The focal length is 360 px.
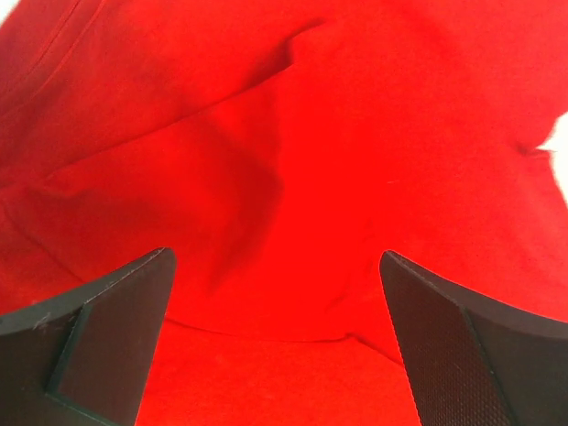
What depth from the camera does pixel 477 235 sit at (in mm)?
268

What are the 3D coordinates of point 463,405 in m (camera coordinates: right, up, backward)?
(0.041, -0.044, -0.082)

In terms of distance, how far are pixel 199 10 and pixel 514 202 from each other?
25.9cm

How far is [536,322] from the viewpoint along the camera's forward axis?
0.252ft

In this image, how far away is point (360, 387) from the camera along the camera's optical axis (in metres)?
0.263

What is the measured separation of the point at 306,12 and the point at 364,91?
51mm

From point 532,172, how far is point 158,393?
0.300 meters

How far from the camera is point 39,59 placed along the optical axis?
132 millimetres

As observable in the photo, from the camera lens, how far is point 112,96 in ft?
0.478

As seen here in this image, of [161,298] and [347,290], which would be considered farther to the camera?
[347,290]

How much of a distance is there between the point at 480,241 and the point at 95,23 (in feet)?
0.905

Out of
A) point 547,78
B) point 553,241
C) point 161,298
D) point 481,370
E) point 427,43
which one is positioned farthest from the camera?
point 553,241

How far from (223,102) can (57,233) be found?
9.3 cm

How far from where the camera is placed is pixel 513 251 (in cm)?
29.3

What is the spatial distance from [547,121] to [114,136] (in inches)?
11.41

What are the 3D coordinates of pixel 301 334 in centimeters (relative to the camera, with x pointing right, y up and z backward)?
(1.1, -7.7, -22.6)

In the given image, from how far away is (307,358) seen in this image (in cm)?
23.4

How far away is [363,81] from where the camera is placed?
0.193 meters

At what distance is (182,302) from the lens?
18.6cm

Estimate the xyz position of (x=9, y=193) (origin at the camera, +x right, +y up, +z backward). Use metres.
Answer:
(-0.110, 0.008, -0.141)

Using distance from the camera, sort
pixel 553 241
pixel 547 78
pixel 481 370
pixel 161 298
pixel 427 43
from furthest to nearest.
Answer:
1. pixel 553 241
2. pixel 547 78
3. pixel 427 43
4. pixel 161 298
5. pixel 481 370

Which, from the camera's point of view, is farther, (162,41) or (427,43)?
(427,43)
